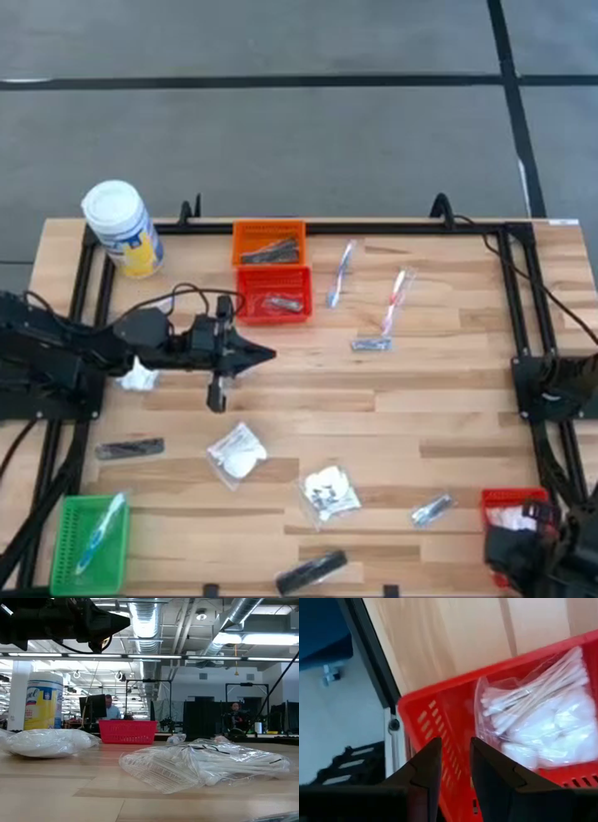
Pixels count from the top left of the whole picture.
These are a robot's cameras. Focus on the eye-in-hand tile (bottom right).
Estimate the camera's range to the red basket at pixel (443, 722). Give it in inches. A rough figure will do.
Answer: The depth is 7 inches.
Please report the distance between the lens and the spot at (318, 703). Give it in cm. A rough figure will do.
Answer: Approximately 110 centimeters.
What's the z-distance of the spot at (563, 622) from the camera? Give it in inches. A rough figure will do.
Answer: 6 inches from the camera.
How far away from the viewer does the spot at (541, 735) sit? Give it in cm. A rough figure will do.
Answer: Roughly 15 centimeters.
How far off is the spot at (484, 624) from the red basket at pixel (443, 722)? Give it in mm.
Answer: They're about 82 millimeters apart.
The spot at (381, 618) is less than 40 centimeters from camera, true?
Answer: Yep.
